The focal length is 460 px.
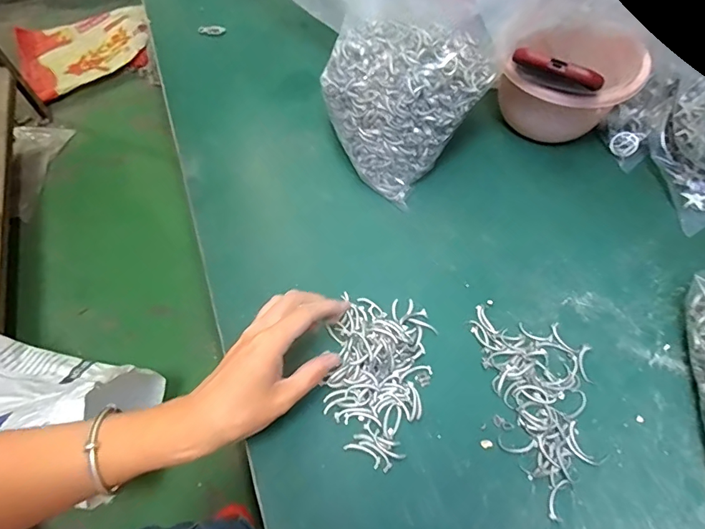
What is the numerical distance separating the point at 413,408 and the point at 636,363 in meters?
0.20

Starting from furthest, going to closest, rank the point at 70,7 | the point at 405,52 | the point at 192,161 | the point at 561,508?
the point at 70,7, the point at 192,161, the point at 405,52, the point at 561,508

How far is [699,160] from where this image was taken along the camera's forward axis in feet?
1.49

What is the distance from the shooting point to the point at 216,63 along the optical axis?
58.4 centimetres

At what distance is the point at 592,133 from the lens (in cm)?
52.4

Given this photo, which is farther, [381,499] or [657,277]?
[657,277]

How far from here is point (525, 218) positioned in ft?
1.56

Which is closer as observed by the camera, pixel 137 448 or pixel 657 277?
pixel 137 448

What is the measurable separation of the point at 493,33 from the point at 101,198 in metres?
1.30

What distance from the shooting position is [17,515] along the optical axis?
30.6cm

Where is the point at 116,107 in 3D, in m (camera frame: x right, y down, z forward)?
(-0.829, -0.551, 1.614)

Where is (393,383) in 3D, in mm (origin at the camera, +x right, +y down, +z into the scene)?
(34, 99, 381)

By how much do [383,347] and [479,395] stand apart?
0.09 m

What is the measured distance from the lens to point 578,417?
37.1cm

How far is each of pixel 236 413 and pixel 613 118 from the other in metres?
0.49

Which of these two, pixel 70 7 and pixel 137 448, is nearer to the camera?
pixel 137 448

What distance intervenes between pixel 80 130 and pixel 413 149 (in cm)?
150.7

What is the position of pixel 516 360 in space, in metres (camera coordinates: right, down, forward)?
(0.140, 0.081, 0.391)

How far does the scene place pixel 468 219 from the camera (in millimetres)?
475

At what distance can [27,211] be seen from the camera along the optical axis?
139.2 cm

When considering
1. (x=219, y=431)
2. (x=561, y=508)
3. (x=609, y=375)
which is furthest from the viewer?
(x=609, y=375)

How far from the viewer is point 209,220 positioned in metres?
0.48

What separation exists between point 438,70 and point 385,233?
0.531 ft
